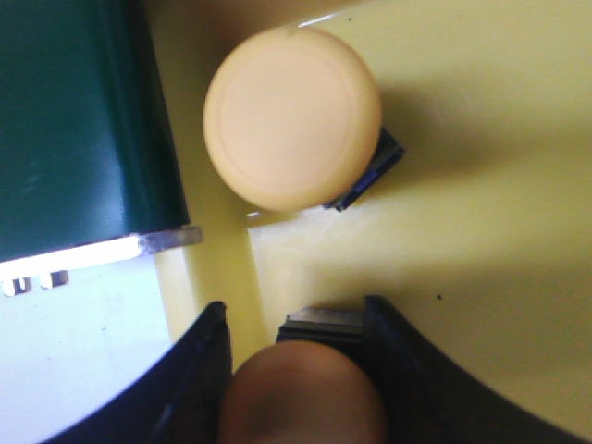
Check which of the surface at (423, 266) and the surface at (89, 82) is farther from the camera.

I think the surface at (423, 266).

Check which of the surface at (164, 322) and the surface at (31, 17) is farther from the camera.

I think the surface at (164, 322).

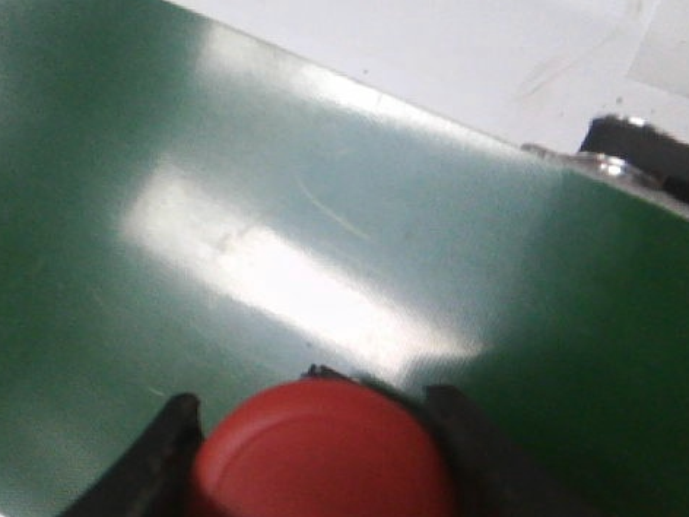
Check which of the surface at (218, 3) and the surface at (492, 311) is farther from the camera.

I think the surface at (218, 3).

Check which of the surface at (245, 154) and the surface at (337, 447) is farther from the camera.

I think the surface at (245, 154).

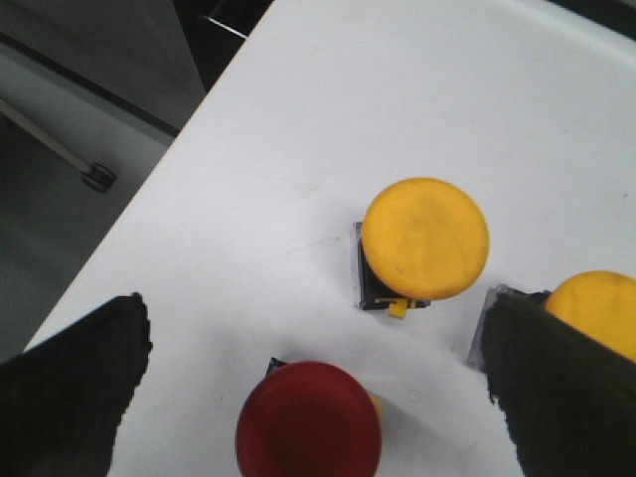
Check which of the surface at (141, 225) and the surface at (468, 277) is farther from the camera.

I think the surface at (141, 225).

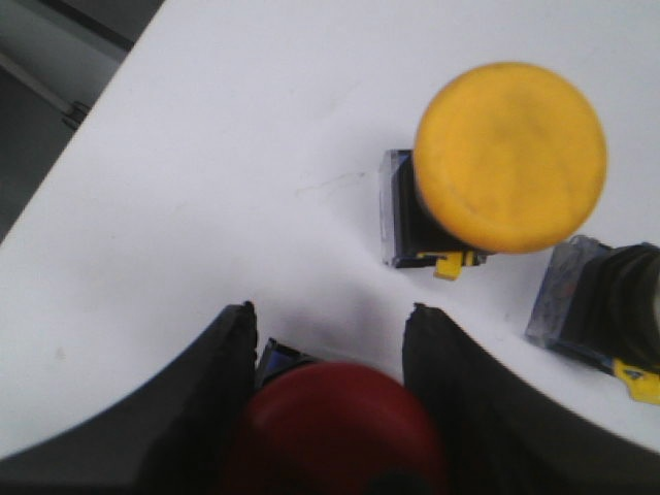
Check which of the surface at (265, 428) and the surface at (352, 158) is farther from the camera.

I think the surface at (352, 158).

